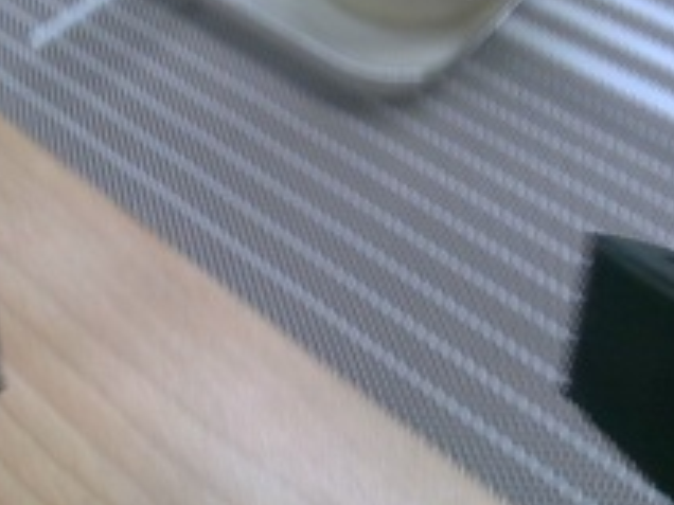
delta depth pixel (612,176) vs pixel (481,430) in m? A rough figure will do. about 0.05 metres
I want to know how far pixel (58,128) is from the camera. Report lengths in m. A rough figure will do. about 0.22 metres
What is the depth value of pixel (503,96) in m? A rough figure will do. about 0.25 metres
